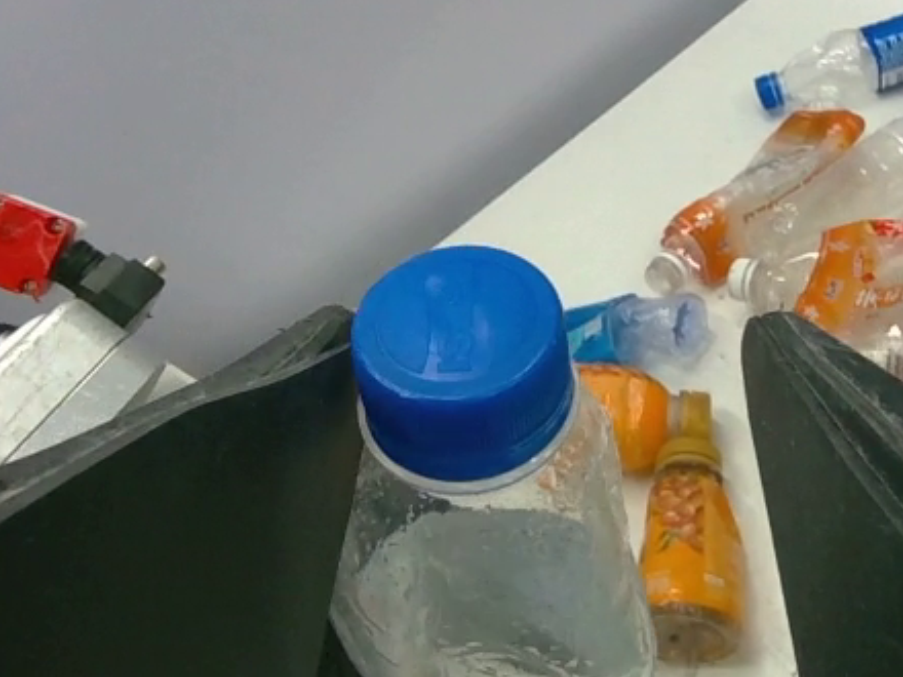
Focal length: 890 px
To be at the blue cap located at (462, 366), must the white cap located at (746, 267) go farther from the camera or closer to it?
closer

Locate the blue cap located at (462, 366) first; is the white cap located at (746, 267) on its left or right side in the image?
right

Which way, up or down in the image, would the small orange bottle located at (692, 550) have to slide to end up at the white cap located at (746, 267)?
up

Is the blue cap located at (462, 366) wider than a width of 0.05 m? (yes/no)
no

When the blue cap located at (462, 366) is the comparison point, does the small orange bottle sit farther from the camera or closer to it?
farther

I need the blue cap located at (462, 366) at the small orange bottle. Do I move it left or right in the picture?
right

